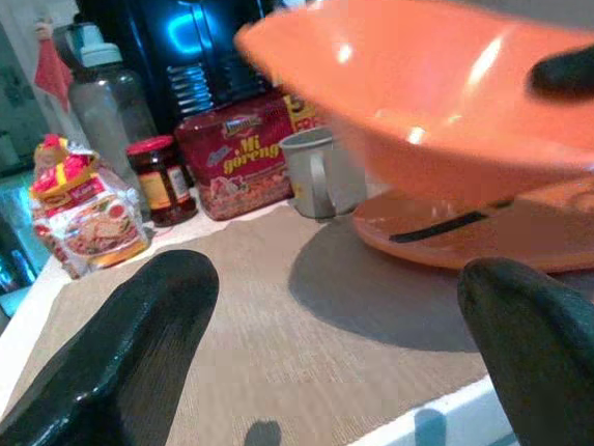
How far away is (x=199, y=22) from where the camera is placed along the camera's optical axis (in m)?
0.631

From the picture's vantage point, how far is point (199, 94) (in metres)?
0.650

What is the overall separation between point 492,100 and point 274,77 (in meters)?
0.153

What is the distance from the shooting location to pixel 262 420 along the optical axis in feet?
0.681

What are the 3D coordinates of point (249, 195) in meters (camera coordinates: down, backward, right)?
(-0.032, -0.505, -0.057)

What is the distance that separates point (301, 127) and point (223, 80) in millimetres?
222

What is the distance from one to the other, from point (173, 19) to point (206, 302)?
2.057ft

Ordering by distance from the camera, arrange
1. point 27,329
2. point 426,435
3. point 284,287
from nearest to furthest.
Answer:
point 426,435 < point 284,287 < point 27,329

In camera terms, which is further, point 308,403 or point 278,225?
point 278,225

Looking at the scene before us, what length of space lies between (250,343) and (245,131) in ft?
0.938

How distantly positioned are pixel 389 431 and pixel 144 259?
344mm

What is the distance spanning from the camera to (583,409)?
61 mm

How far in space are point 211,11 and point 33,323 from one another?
49.3 cm

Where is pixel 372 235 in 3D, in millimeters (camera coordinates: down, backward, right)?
(10, -323, 58)

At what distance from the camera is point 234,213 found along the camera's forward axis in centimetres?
50.7

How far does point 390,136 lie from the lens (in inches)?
4.92

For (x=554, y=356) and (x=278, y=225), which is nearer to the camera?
(x=554, y=356)

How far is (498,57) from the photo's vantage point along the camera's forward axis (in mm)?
245

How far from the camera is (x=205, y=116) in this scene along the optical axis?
48.9 cm

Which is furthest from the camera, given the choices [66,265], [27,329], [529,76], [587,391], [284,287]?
[66,265]

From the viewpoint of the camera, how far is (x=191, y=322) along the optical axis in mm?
87

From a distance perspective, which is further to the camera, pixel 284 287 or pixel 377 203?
pixel 377 203

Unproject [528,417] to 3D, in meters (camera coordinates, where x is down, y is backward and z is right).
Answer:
(0.036, -0.077, 0.043)
